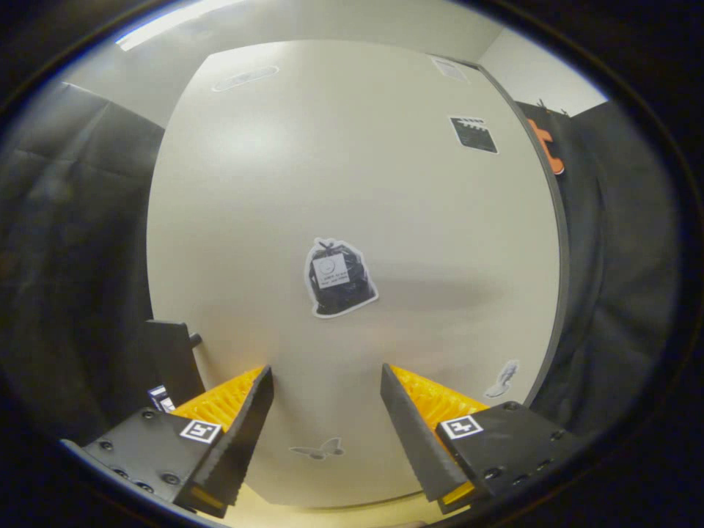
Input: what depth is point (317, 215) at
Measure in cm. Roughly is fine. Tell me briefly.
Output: Point (317, 215) sits about 15 centimetres away.
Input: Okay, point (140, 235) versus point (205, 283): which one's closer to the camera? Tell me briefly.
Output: Closer: point (205, 283)
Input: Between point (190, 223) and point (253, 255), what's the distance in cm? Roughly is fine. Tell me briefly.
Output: They're about 6 centimetres apart.
